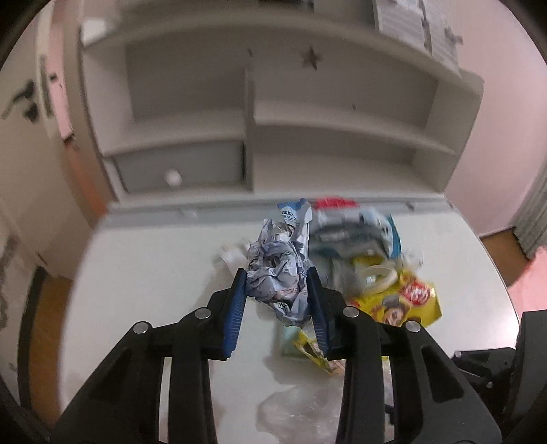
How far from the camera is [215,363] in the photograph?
0.565 ft

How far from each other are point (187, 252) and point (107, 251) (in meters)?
0.14

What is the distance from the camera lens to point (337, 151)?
496mm

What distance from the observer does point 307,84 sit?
381 mm

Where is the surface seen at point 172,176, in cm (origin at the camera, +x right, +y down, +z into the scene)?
(-18.7, -9.1, 35.3)

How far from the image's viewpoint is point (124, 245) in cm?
26.0

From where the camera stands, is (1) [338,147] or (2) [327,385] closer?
(2) [327,385]

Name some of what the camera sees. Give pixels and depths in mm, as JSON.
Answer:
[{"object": "white desk", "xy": [154, 273], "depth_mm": 231}]

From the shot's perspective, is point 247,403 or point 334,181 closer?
point 247,403

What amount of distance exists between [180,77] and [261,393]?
533 mm

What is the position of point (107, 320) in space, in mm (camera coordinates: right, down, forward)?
(-207, 118, 181)

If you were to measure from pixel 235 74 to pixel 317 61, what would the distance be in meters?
0.17

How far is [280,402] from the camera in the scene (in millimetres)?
148

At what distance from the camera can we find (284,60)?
0.34 metres

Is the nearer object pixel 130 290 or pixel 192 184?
pixel 130 290

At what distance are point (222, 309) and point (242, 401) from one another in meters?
0.14

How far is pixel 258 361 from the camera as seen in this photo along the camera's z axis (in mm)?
177

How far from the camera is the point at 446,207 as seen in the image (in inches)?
15.17
